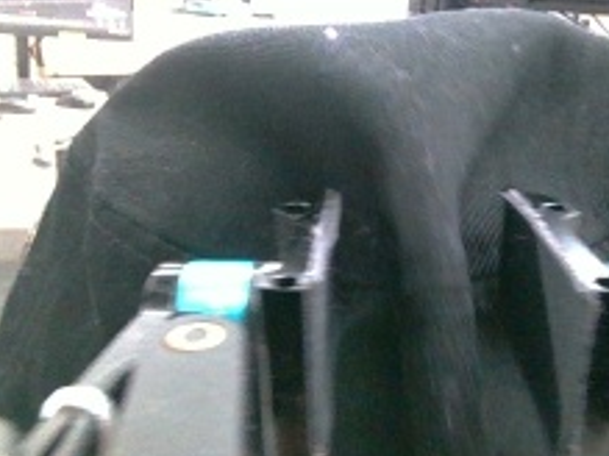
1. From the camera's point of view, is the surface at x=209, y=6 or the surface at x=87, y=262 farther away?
surface at x=209, y=6
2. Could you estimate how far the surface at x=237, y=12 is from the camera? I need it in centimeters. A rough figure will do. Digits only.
299
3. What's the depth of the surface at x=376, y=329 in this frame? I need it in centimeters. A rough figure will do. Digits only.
10
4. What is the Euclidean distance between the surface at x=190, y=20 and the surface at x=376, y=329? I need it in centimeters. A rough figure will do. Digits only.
280
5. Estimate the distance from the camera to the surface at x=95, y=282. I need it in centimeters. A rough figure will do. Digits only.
11
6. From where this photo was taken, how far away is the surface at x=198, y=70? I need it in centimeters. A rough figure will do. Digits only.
11
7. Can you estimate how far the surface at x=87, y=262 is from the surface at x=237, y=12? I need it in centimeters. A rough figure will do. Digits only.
308
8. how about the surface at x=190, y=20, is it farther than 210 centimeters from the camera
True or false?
true
